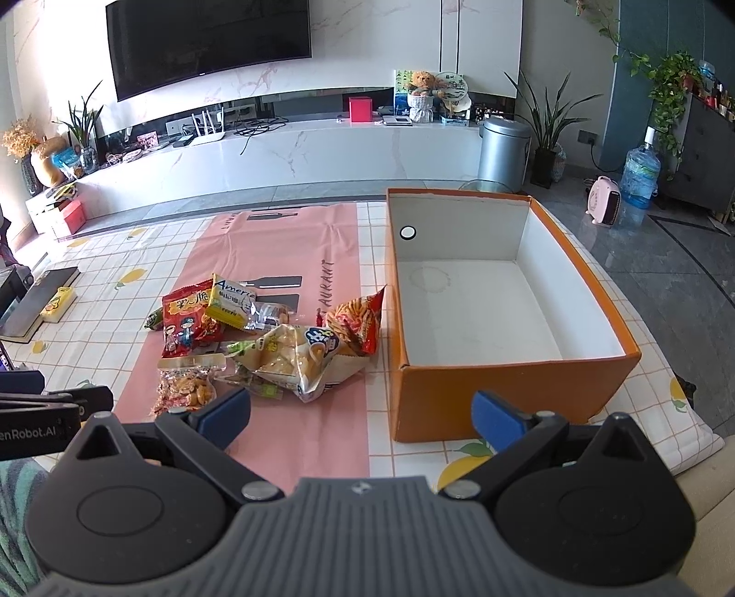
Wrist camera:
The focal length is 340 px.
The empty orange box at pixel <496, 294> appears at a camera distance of 46.3 centimetres.
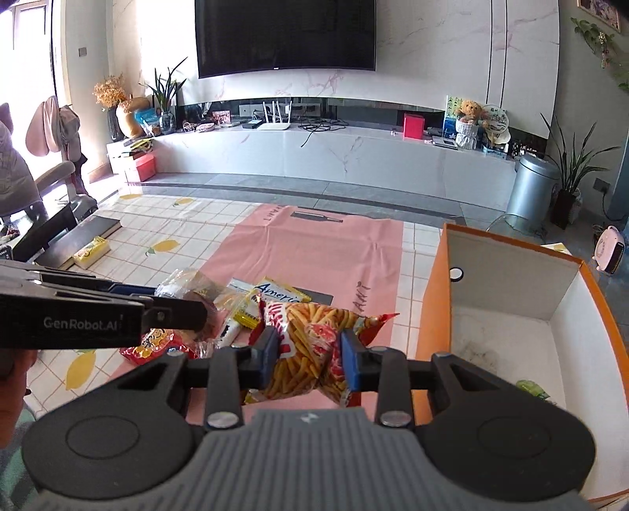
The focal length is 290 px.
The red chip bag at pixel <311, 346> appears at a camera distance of 13.5 centimetres.
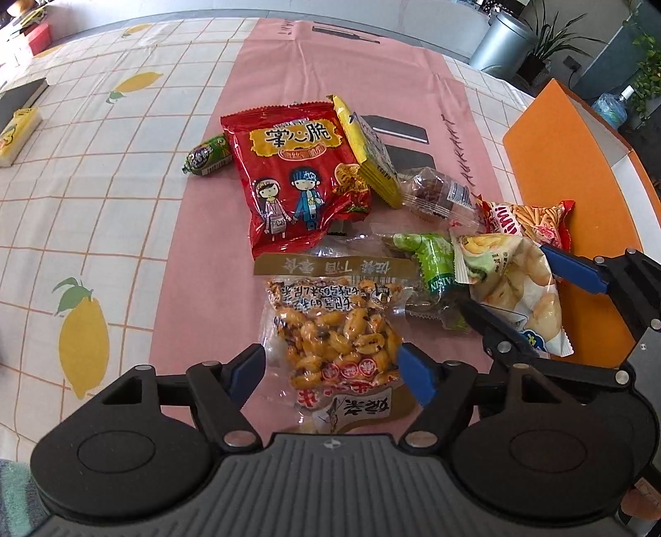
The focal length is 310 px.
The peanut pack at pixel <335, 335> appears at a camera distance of 15.3 centimetres.
